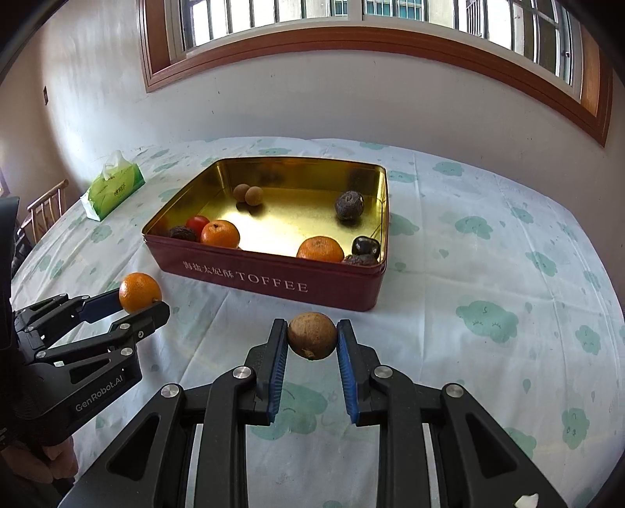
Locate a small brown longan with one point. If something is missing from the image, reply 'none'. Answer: (311,335)
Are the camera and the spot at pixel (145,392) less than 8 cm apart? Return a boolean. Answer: False
